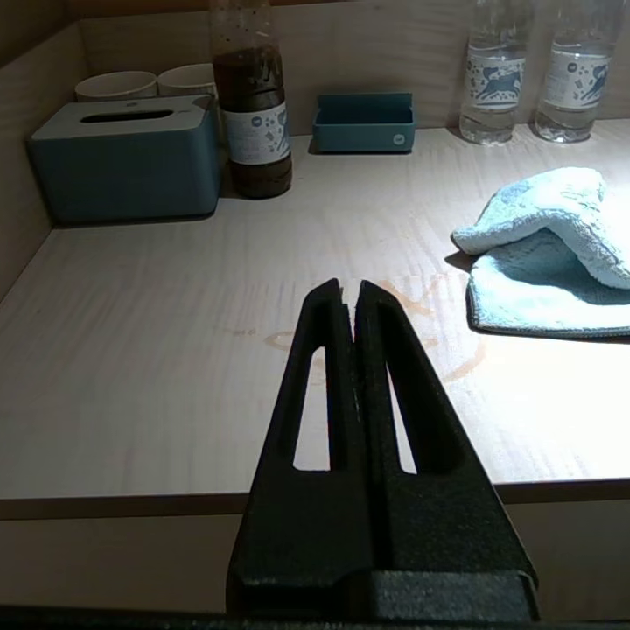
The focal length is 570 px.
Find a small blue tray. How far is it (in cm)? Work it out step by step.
Position in the image: (364, 123)
Edges: (314, 122), (415, 122)
Apparent size = 415 - 314 = 101 px
Real size ≈ 11.9 cm
Distance from the camera = focal length · real size / apparent size = 570 · 11.9 / 101 = 67.2 cm
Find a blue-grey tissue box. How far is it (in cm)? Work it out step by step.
Position in the image: (123, 154)
Edges: (34, 167), (217, 154)
Apparent size = √((217 - 34)² + (167 - 154)²) = 183 px
Real size ≈ 16.8 cm
Distance from the camera = focal length · real size / apparent size = 570 · 16.8 / 183 = 52.3 cm
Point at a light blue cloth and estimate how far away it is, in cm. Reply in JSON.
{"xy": [559, 285], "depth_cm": 42.0}
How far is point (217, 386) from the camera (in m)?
0.381
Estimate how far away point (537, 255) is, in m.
0.426
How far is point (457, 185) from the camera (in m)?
0.590
